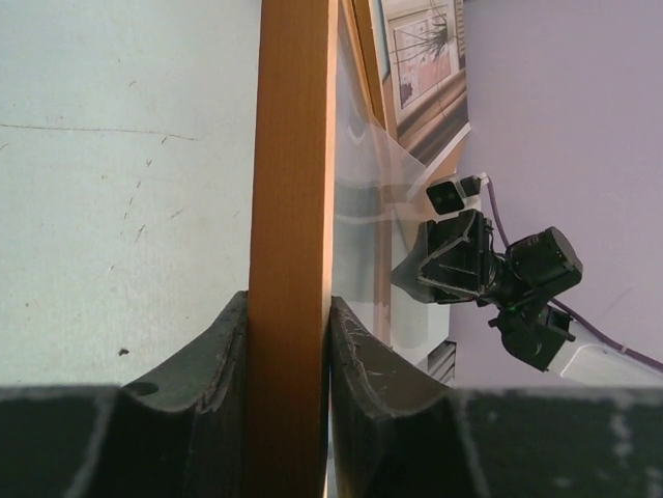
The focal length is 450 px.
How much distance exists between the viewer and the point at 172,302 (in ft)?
0.94

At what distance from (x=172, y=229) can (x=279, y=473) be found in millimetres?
210

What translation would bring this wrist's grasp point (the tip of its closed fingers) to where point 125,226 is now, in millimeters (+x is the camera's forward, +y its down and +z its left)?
(104, -32, 109)

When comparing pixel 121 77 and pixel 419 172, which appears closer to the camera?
pixel 121 77

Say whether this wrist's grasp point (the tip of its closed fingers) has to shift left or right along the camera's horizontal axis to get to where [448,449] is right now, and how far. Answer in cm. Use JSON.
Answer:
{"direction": "right", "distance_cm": 2.3}

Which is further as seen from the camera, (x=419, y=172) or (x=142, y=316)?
(x=419, y=172)

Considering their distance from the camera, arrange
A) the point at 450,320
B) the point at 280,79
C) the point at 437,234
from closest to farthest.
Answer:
the point at 280,79 < the point at 437,234 < the point at 450,320

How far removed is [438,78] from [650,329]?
58.5cm

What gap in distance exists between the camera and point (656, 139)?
800mm

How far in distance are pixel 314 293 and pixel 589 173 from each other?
891mm

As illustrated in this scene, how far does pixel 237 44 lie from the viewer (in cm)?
32.7

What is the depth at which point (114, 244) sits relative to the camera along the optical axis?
0.810 ft

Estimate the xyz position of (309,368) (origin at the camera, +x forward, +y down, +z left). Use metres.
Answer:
(0.112, 0.030, 0.006)

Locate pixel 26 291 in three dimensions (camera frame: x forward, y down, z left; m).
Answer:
(0.206, 0.020, 0.149)

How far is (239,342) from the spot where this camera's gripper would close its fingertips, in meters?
0.05

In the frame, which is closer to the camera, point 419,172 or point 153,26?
point 153,26

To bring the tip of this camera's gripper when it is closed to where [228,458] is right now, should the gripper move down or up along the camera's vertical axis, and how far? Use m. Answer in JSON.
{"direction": "down", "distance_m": 0.019}

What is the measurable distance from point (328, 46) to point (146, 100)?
7.20 inches

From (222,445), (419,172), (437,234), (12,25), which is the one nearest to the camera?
(222,445)

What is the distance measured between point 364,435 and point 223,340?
0.135ft

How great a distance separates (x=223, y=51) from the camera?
12.33 inches

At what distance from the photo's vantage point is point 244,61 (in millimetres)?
335

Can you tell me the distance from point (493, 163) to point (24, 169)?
878 millimetres

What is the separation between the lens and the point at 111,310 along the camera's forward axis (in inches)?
9.76

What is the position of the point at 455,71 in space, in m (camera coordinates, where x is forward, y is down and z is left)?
(0.848, -0.332, -0.230)

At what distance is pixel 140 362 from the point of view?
26.8 centimetres

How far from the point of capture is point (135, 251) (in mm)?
260
